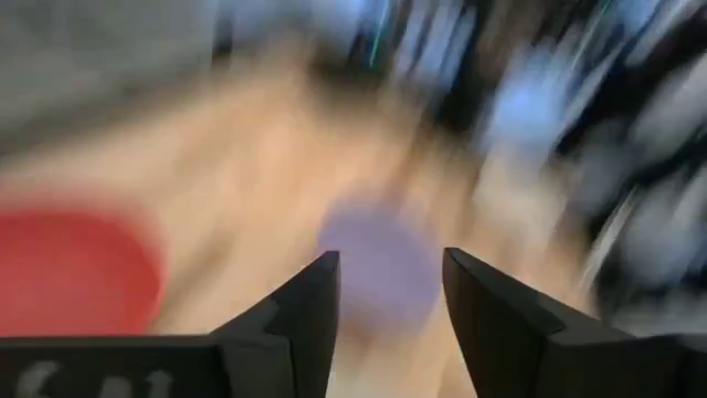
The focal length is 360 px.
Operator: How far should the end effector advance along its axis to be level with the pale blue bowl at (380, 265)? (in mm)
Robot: About 216 millimetres.
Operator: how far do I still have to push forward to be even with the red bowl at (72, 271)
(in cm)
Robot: About 15.1 centimetres.
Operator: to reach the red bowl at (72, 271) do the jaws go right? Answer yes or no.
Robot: No.
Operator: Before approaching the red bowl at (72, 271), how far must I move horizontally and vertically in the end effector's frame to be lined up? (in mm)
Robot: Left 240 millimetres; down 94 millimetres.
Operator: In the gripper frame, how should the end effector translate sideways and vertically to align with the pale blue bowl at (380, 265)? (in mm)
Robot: Right 13 millimetres; down 125 millimetres.
